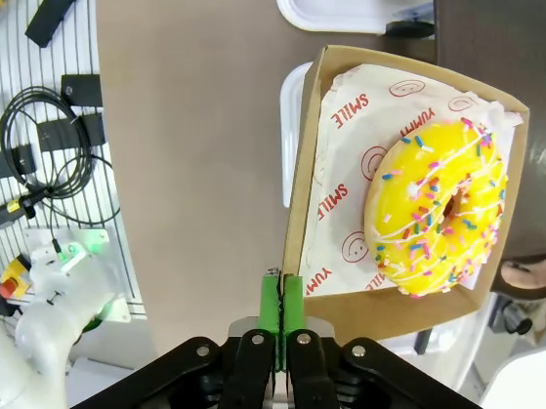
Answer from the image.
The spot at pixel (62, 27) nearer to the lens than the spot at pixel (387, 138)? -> No
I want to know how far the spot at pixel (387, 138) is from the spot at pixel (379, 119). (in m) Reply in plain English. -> The spot at pixel (379, 119) lies at a distance from the spot at pixel (387, 138) of about 0.011 metres.
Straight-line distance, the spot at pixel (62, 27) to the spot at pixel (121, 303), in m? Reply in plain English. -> The spot at pixel (62, 27) and the spot at pixel (121, 303) sit about 0.592 metres from each other.
